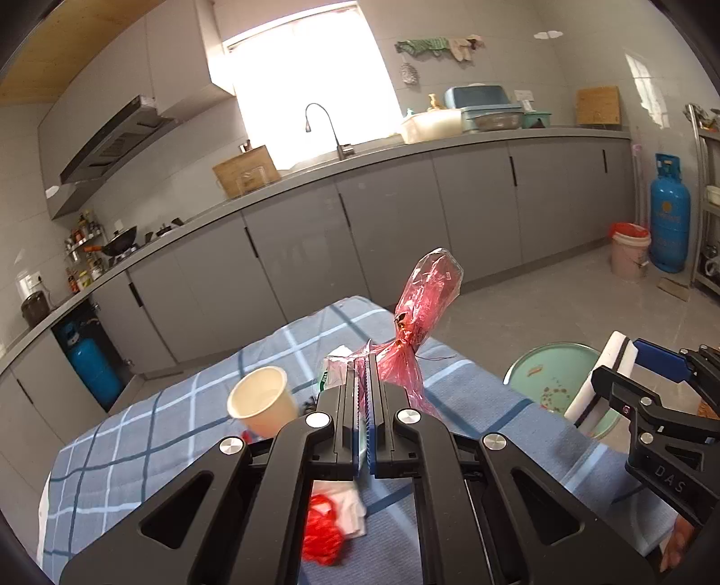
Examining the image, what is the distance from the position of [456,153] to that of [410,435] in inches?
49.00

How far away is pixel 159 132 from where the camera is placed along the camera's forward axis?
1.264 m

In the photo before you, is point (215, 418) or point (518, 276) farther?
point (518, 276)

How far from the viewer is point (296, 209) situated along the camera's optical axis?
43.96 inches

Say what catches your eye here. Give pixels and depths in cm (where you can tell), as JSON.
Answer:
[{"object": "empty cream paper cup", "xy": [261, 400]}, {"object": "blue checked tablecloth", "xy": [179, 427], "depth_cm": 33.9}, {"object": "crinkled red transparent plastic bag", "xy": [423, 293]}]

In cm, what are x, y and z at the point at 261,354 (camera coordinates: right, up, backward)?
(-17.1, -10.6, -47.1)

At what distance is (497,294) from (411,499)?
126.4 centimetres

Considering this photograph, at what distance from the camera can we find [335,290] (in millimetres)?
1287

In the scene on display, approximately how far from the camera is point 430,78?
1.317m

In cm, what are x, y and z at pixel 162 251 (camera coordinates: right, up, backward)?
(-97.0, 22.0, -113.3)

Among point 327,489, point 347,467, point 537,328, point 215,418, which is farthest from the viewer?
point 537,328

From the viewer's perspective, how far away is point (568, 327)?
89.9cm

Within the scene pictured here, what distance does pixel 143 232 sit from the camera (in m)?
1.592

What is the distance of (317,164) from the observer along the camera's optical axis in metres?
1.539

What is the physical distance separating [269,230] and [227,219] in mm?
201

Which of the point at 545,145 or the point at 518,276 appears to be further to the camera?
the point at 518,276

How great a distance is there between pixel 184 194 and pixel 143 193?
398mm

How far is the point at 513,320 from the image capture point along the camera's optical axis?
3.516ft
